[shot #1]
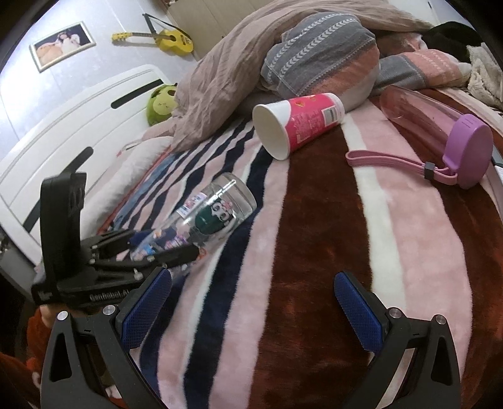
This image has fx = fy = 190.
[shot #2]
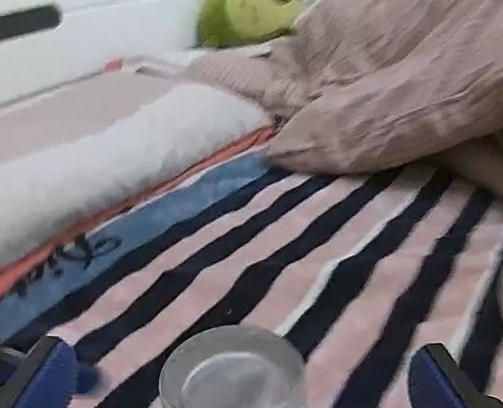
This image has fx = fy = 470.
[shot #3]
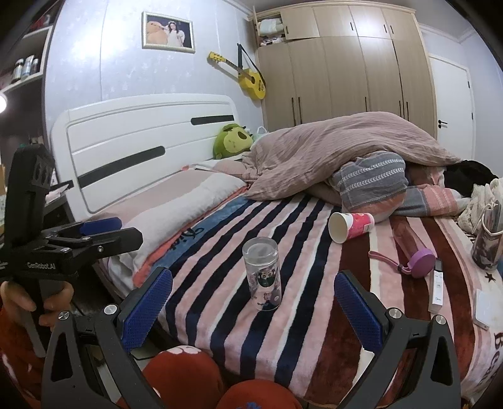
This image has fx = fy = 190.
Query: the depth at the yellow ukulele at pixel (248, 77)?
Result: About 171.4 centimetres.
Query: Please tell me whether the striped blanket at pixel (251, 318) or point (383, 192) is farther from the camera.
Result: Point (383, 192).
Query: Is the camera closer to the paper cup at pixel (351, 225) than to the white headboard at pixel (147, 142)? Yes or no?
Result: Yes.
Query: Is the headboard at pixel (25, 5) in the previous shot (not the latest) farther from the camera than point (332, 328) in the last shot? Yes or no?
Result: Yes.
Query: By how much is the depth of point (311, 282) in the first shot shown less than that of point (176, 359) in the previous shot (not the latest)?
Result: 6.0 centimetres.
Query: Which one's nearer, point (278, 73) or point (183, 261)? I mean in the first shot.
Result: Point (183, 261).
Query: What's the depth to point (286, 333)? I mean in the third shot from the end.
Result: About 10.9 centimetres.
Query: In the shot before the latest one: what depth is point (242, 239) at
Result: About 50.4 centimetres.
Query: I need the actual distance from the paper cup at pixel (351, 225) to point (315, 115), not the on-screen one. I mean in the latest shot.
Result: About 197.1 centimetres.
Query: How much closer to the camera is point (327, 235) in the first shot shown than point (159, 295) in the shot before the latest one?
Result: 28.0 centimetres.
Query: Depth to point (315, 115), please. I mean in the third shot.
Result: About 193.9 centimetres.
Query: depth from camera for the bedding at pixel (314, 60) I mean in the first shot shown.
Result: About 23.8 centimetres.
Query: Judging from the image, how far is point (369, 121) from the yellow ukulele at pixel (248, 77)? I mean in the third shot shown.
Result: About 162.2 centimetres.
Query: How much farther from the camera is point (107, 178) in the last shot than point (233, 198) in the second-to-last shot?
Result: 10.0 centimetres.
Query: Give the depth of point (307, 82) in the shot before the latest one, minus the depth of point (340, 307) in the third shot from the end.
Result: 74.7 centimetres.
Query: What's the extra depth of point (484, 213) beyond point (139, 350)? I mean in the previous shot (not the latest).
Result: About 17.6 centimetres.
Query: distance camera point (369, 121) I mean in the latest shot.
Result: About 63.3 centimetres.
